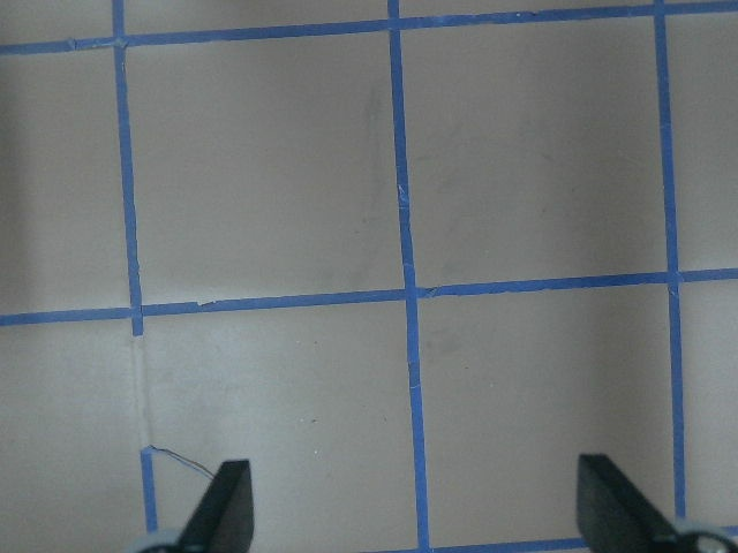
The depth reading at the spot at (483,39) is 473mm.
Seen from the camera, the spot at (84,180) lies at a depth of 474mm.
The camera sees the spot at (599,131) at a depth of 478mm.
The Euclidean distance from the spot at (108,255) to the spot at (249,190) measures 138mm.
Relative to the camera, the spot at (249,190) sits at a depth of 477mm.
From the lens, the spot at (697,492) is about 492mm away.
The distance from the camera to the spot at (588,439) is 489mm.
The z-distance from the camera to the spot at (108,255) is 477mm.
